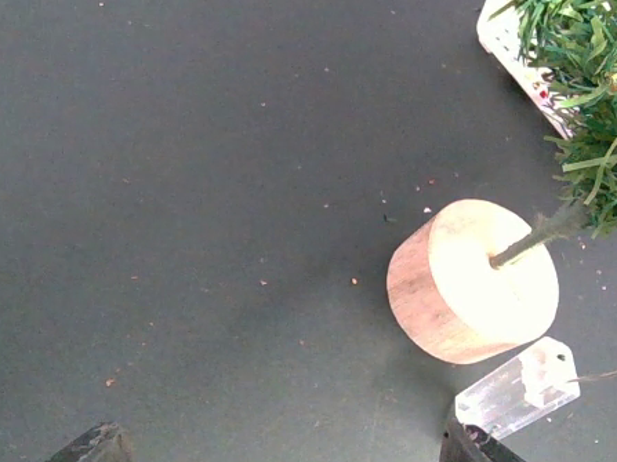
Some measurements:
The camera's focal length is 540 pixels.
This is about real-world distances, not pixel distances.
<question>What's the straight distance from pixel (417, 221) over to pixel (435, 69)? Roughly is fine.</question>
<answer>16 cm</answer>
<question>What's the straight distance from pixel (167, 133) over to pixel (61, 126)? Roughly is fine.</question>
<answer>6 cm</answer>
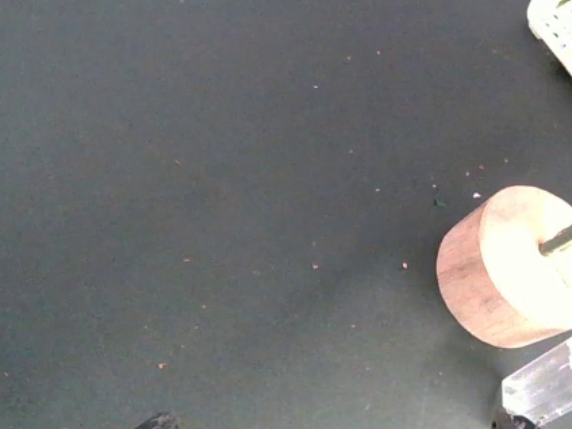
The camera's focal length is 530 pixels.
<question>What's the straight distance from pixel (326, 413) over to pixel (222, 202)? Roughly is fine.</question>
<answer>14 cm</answer>
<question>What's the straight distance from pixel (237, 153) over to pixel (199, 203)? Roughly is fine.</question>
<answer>4 cm</answer>
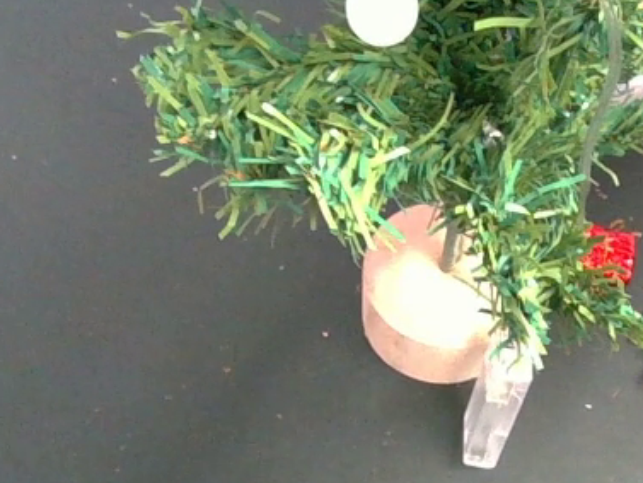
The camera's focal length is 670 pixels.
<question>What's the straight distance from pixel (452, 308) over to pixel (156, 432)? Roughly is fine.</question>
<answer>18 cm</answer>
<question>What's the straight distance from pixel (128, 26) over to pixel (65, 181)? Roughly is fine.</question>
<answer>15 cm</answer>
